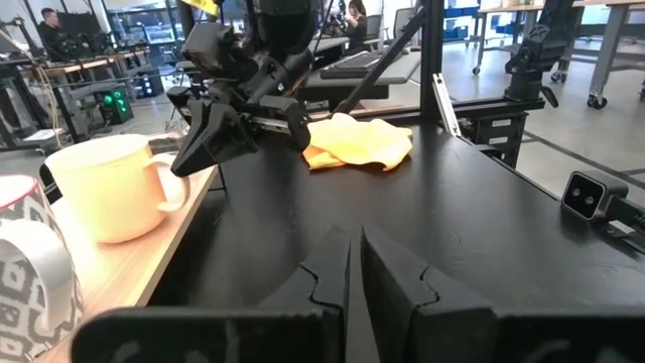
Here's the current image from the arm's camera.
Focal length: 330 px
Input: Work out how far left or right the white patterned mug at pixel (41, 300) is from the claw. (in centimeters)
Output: 18.5 centimeters to the left
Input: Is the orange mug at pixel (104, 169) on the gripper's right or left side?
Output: Left
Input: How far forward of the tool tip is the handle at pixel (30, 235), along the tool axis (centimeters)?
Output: 5.7 centimeters
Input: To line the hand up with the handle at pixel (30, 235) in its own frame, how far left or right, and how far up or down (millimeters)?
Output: 169 millimeters to the left; 30 millimeters down
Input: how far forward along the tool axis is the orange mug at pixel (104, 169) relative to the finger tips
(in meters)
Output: 0.170 meters
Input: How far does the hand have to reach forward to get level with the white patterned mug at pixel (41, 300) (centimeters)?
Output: 6.5 centimeters
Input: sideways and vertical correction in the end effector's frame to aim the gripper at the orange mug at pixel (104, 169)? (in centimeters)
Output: 20.1 centimeters to the left; 2.8 centimeters down
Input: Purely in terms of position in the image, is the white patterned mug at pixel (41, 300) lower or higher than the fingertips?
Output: Lower
